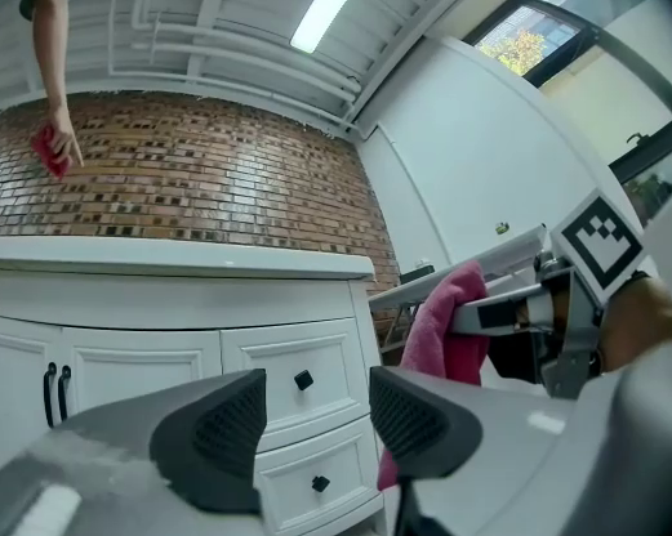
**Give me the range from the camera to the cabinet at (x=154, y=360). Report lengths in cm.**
20.9

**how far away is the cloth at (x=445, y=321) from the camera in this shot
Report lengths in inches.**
6.3

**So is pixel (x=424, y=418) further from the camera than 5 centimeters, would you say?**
Yes.

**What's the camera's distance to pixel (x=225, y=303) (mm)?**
306

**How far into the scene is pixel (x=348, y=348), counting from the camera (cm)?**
40.6

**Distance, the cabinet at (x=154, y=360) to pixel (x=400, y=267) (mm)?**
1437

